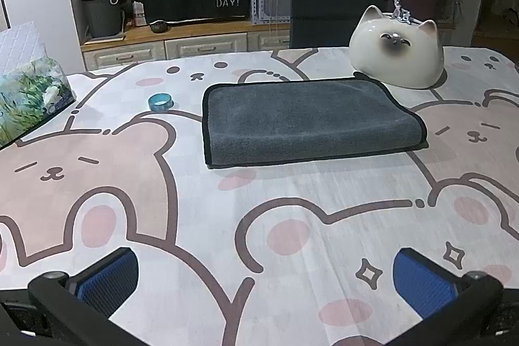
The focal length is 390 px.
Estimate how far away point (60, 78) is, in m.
0.573
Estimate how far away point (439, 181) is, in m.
0.466
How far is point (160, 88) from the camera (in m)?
0.635
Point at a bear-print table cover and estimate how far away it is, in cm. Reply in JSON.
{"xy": [259, 261], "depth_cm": 37.9}
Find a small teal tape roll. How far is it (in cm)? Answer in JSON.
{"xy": [161, 102], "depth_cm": 58.7}
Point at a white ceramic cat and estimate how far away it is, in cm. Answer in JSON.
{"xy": [397, 53], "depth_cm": 61.0}
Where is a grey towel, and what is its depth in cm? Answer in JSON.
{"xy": [256, 123], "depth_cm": 53.8}
